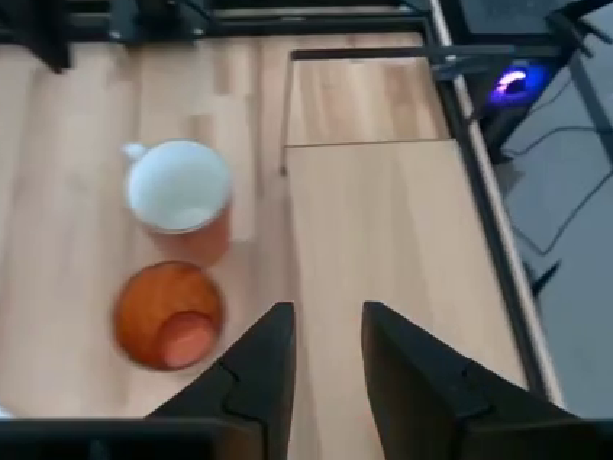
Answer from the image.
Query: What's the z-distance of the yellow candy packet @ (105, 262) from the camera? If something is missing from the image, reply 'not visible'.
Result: not visible
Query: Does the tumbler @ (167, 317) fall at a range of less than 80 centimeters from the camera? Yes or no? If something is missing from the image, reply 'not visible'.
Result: yes
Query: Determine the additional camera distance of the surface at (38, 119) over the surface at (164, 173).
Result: 15.3 centimeters
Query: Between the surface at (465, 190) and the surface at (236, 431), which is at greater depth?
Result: the surface at (465, 190)
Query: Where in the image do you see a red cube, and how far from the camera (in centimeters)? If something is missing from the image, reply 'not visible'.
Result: not visible
